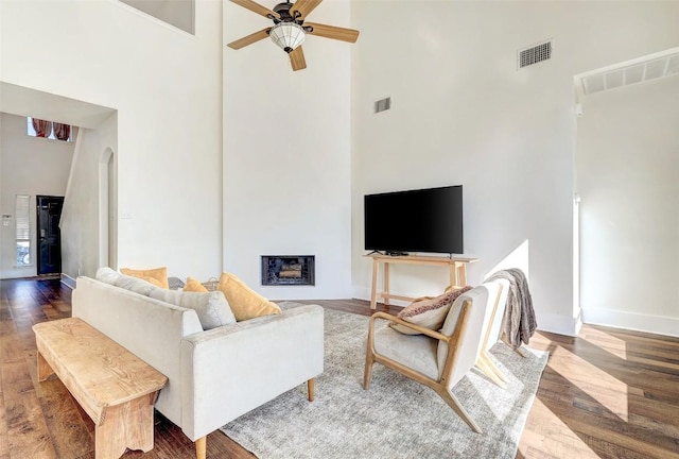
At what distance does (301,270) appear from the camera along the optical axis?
541 cm

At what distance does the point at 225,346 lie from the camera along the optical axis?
1.57 meters

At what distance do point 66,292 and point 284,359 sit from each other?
20.3ft

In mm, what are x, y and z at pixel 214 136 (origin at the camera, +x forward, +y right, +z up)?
(5430, -2153, 1604)

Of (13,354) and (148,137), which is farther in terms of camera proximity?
(148,137)

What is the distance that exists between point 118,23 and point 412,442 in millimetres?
5946

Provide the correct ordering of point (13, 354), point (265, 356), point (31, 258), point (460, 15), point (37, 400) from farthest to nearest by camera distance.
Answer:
point (31, 258), point (460, 15), point (13, 354), point (37, 400), point (265, 356)

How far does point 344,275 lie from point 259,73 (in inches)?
147

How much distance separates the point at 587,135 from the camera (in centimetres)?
395

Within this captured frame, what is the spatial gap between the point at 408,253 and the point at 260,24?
4.57 metres

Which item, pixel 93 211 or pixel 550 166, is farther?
pixel 93 211

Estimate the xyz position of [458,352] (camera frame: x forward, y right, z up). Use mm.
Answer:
(1787, 679, -697)

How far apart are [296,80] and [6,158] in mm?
7911

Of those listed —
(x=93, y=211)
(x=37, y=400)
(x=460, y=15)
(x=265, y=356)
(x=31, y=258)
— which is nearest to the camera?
(x=265, y=356)

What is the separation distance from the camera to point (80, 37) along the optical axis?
406cm

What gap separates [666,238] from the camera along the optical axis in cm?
346

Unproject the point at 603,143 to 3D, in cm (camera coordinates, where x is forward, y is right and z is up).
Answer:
(385, 323, 104)

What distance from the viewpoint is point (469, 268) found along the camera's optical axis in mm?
4219

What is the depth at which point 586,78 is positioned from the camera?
3527 millimetres

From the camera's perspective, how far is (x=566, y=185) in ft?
11.4

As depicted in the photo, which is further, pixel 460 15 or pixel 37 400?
pixel 460 15

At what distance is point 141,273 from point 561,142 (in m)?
4.74

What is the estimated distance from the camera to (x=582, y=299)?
395 cm
